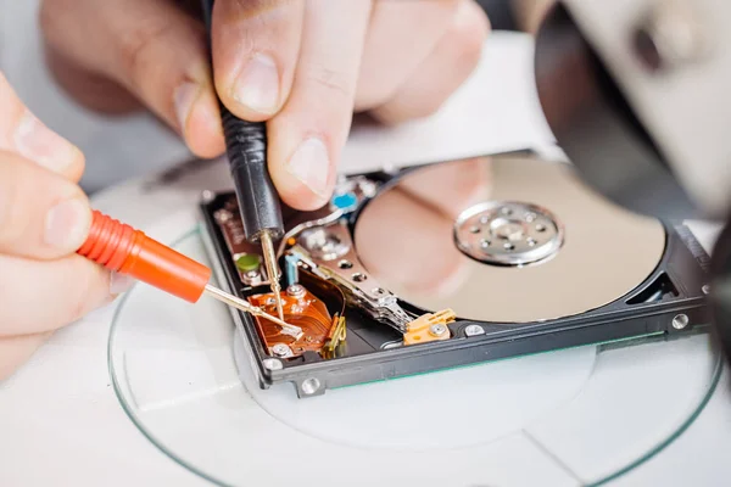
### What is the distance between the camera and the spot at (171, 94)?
Approximately 11.8 inches

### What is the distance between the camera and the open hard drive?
Approximately 10.6 inches

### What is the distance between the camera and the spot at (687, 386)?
Approximately 9.9 inches

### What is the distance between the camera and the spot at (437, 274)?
Approximately 10.6 inches

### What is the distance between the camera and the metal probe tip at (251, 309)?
Approximately 9.9 inches

